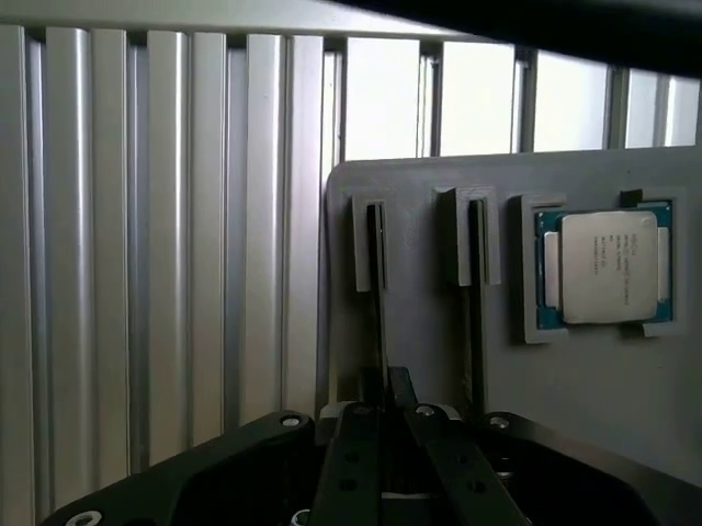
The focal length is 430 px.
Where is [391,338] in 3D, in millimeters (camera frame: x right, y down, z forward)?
(16, 28, 174)

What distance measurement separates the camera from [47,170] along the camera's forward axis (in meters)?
0.17

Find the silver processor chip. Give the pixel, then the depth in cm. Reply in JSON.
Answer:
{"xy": [600, 266], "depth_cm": 16.0}

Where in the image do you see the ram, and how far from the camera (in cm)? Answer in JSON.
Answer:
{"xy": [375, 284], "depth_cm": 15.1}

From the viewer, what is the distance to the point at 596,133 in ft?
0.59

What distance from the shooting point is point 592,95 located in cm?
18.1

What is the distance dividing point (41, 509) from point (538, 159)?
0.830 ft

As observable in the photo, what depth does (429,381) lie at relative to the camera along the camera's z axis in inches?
6.90

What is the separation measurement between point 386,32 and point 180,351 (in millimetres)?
158

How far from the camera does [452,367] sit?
6.90 inches

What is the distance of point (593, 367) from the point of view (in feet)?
0.58

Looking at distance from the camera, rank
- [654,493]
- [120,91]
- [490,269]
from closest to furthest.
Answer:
[654,493] → [490,269] → [120,91]

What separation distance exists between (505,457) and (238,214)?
13.2 cm

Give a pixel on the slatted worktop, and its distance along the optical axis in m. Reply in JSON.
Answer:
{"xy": [165, 275], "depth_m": 0.178}

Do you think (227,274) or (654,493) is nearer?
(654,493)

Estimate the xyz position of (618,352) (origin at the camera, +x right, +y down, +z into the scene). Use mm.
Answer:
(111, 35, 177)

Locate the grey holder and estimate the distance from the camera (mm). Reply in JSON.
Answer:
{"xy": [428, 351], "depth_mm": 175}

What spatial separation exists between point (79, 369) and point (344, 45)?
175mm

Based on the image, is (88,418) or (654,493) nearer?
(654,493)

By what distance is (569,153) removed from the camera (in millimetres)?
174

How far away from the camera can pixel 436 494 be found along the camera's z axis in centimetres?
8.2
